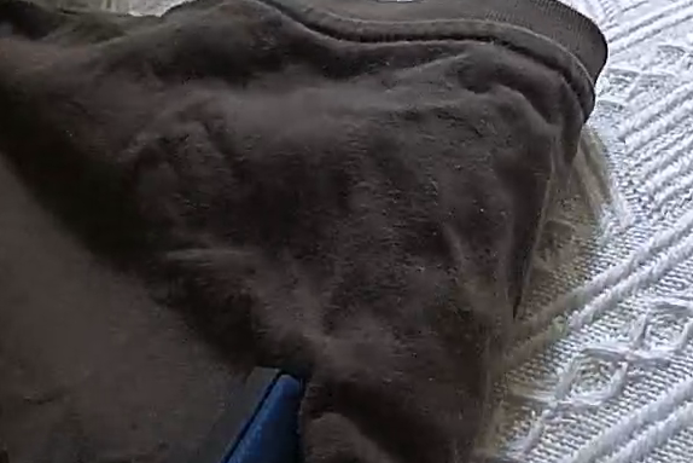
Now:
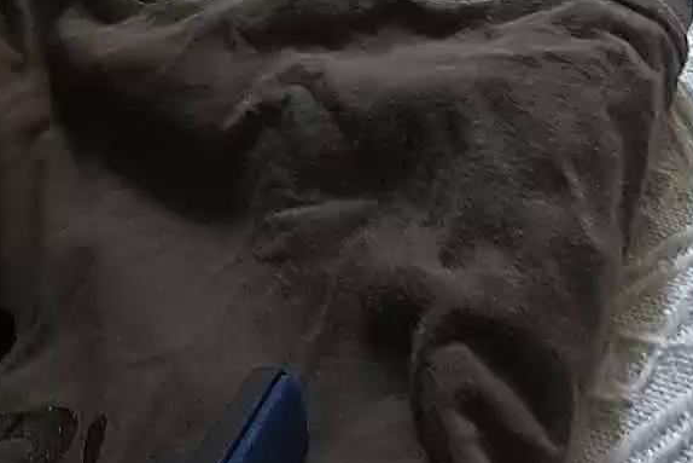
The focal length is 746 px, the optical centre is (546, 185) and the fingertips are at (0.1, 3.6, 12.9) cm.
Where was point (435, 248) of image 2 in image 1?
[317, 312]
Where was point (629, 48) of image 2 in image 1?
[525, 102]
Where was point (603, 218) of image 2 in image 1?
[488, 282]
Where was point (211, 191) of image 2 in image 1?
[111, 225]
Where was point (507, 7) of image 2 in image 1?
[406, 54]
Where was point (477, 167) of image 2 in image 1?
[359, 232]
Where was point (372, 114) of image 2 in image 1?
[263, 163]
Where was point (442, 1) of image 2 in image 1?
[344, 44]
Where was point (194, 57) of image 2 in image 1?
[106, 86]
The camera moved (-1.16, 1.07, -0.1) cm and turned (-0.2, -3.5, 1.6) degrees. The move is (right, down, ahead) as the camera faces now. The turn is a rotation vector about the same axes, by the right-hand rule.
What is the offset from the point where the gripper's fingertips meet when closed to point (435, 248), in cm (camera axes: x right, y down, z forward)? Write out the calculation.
Match in image 1: (317, 312)
Lens distortion: too large to triangulate
Depth by eye ≈ 12.3 cm
Right of the camera = (x − centre x) × depth ÷ focal length = (435 − 546) × 12.3 ÷ 746 = -1.8 cm
Down from the camera = (y − centre y) × depth ÷ focal length = (248 − 185) × 12.3 ÷ 746 = 1.0 cm
Offset = (right, down, depth) − fingertips = (-1.8, 1.0, 12.3) − (0.1, 3.6, 12.9) = (-1.9, -2.6, -0.6) cm
Between the fingers? no
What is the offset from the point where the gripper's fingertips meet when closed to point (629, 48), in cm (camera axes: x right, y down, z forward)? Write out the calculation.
Match in image 1: (525, 102)
Lens distortion: small
With the camera's turn undone = (525, 102) rotated by (0.2, 3.5, -1.6) degrees = (568, 99)
Shift in x = 568 − 629 = -61 px
Pixels from centre = 568 − 546 = 22 px
Depth = (focal length × move right − pixels from centre × move ahead) ÷ shift = (746 × (-1.16) − 22 × (-0.1)) ÷ (-61) = (-865.36 − (-2.2)) ÷ (-61) = -863.16 ÷ (-61) = 14.2 cm
Right of the camera = (x − centre x) × depth ÷ focal length = (629 − 546) × 14.2 ÷ 746 = 1.6 cm
Down from the camera = (y − centre y) × depth ÷ focal length = (48 − 185) × 14.2 ÷ 746 = -2.6 cm
Offset = (right, down, depth) − fingertips = (1.6, -2.6, 14.2) − (0.1, 3.6, 12.9) = (1.5, -6.2, 1.3) cm
Between the fingers? no
